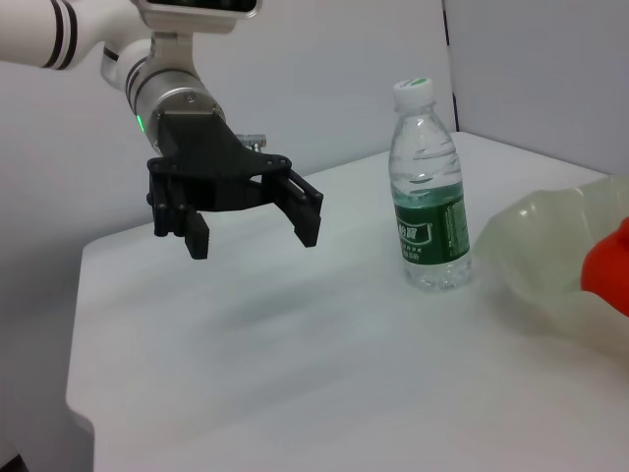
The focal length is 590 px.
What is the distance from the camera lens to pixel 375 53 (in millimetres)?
888

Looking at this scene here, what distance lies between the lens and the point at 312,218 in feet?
1.414

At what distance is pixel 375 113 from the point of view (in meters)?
0.922

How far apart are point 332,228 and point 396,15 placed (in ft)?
1.225

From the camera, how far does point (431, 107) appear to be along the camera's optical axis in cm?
47.5

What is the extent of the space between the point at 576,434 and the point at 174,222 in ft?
0.908

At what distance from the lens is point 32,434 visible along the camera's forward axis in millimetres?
923

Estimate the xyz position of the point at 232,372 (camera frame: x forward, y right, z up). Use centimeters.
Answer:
(47.4, -7.0, -10.7)

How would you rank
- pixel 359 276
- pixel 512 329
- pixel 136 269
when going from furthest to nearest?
pixel 136 269, pixel 359 276, pixel 512 329

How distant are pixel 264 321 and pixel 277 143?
1.367 ft

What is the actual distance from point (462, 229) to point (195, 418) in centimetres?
26.2

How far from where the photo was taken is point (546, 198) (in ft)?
1.724

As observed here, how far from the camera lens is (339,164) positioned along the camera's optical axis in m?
0.937

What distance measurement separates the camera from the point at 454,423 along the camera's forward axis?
14.76 inches

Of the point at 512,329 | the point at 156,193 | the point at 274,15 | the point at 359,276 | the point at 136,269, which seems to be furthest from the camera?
the point at 274,15

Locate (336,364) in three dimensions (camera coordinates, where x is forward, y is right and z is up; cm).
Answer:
(45.6, 1.2, -9.7)

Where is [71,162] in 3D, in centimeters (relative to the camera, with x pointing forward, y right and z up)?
(80.5, -33.5, 10.0)

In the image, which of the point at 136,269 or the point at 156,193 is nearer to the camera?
the point at 156,193

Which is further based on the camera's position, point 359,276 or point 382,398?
point 359,276

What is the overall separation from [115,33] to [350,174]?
0.455m

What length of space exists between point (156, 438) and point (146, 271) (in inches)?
12.06

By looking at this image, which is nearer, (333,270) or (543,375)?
(543,375)

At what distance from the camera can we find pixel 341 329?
49.8cm
